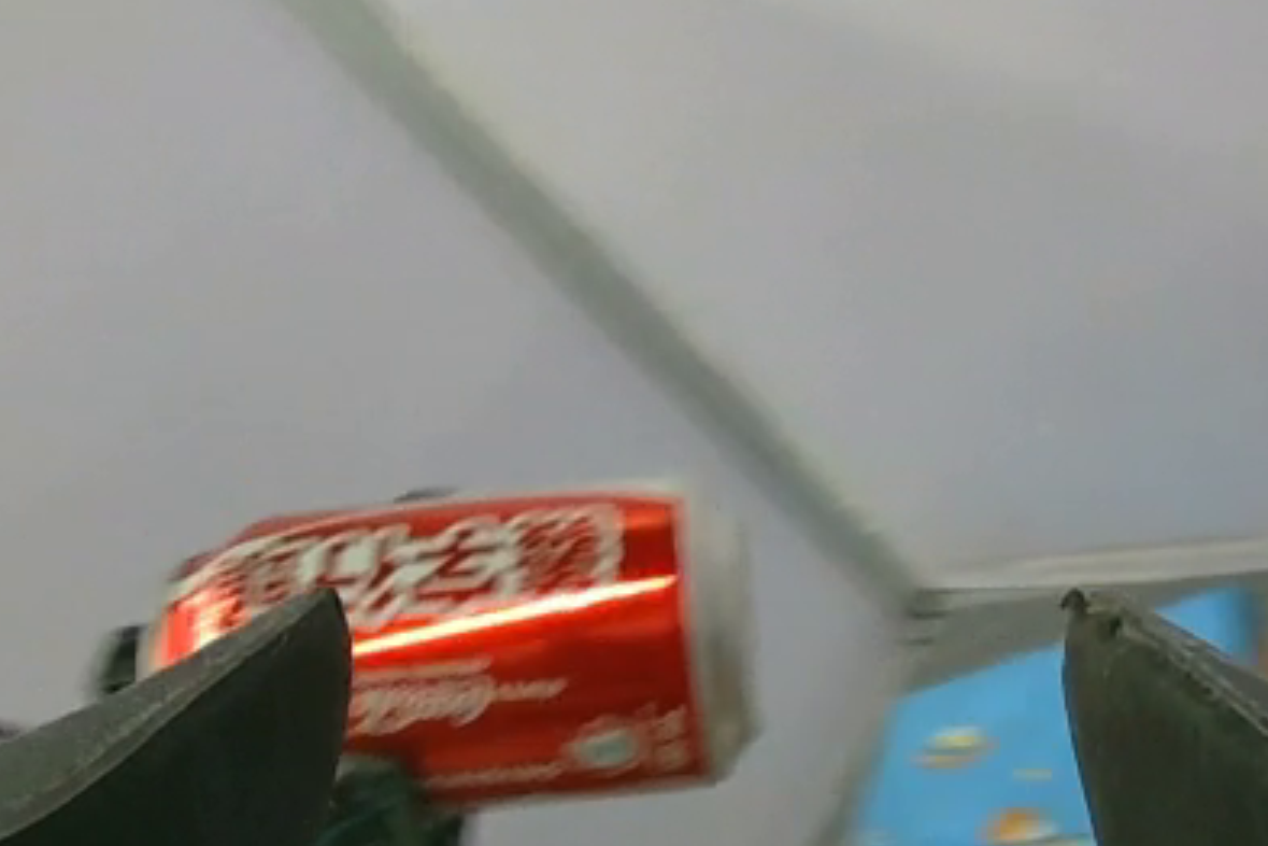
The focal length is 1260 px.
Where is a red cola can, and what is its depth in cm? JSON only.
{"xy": [546, 644], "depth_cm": 23.3}
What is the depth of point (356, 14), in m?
0.911
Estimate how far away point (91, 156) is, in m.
0.812
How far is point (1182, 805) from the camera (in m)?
0.113
